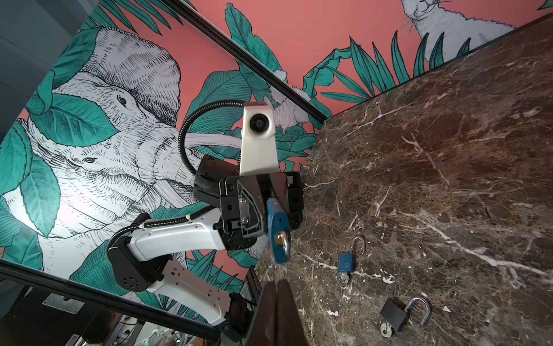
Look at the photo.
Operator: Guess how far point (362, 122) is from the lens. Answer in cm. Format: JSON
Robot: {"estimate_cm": 62.7}
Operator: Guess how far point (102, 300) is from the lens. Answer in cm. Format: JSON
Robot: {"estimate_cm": 67.6}
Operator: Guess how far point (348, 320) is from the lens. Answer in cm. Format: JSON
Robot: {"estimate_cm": 35.8}
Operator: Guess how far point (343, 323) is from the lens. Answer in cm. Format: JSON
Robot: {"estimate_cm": 36.5}
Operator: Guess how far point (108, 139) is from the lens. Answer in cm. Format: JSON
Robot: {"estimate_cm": 68.9}
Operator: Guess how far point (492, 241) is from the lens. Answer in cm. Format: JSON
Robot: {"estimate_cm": 24.3}
